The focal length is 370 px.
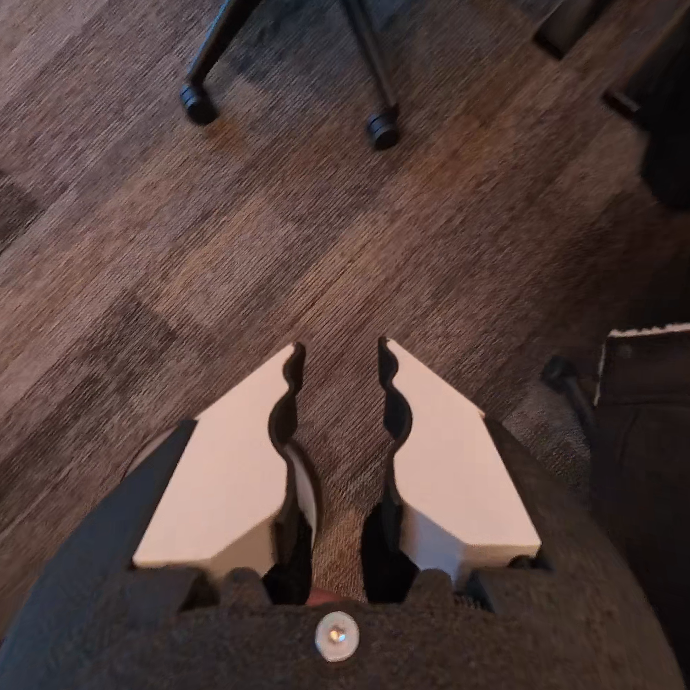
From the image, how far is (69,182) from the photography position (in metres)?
0.835

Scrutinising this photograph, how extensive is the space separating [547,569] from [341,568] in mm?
736

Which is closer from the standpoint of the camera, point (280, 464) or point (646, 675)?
point (646, 675)

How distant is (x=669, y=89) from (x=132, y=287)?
1078mm

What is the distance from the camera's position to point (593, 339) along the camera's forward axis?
28.79 inches

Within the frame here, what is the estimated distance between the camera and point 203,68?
75.5 centimetres

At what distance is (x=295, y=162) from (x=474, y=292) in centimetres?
46.4

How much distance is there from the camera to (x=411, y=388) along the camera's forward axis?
4.13 inches

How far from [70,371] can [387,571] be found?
0.754 metres

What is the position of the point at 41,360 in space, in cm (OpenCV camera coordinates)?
(-63.0, 3.7, 76.9)

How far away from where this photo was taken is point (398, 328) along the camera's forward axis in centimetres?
75.1

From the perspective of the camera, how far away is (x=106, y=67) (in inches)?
34.48

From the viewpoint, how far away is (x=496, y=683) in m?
0.041

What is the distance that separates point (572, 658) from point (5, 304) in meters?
1.065

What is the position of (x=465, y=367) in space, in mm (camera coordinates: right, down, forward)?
(240, 49, 732)

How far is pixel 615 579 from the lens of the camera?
57 millimetres

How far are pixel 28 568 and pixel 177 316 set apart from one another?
1.910 feet

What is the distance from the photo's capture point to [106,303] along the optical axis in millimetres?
785

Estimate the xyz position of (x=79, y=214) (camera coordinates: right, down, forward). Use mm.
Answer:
(-568, -271, 821)
